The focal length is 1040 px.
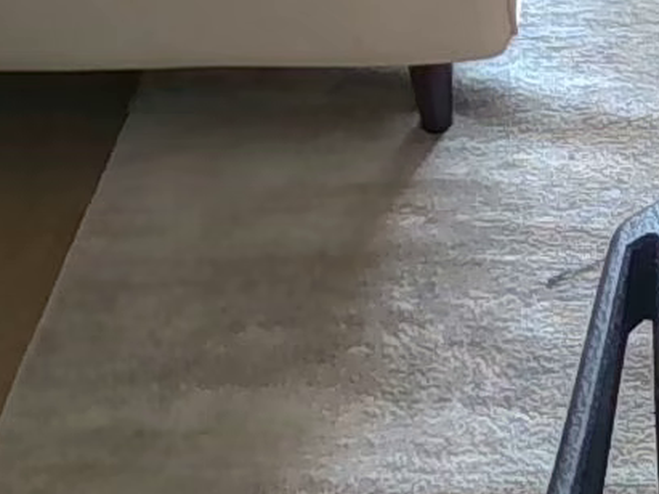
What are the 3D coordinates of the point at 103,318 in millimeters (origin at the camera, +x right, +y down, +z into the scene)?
(-194, 66, 1022)

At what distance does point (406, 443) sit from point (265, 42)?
1.247 feet

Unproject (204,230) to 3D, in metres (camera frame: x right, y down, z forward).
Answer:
(-0.112, -0.015, 1.068)

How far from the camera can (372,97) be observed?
45.25 inches

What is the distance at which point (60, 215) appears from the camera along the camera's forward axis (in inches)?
44.43

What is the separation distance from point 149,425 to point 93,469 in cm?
5.3

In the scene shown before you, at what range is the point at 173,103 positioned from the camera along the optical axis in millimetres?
1202

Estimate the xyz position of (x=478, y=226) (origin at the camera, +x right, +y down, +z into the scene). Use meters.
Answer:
(0.144, -0.019, 0.999)

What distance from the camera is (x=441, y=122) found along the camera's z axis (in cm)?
109.4

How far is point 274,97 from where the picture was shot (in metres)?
1.177

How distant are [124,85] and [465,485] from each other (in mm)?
642

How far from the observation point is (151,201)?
1108 mm

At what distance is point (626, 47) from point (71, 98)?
2.009ft

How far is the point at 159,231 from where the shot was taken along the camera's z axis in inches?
42.49

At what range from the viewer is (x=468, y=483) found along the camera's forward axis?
82.4cm

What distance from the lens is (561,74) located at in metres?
1.118
